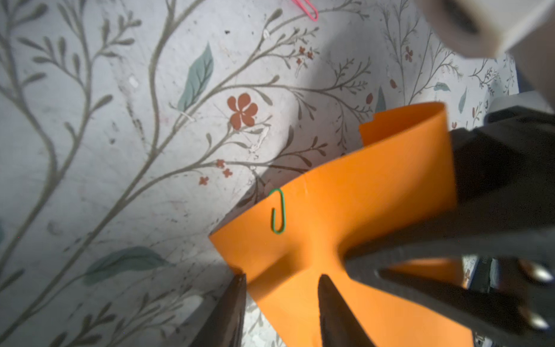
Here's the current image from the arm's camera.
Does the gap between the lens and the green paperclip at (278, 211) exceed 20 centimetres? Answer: no
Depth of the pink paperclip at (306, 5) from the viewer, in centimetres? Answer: Around 10.9 centimetres.
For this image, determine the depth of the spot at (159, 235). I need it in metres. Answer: 0.081 metres from the camera.
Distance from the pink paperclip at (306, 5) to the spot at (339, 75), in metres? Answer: They're about 0.040 metres apart.
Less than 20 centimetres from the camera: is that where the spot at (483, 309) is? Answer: yes
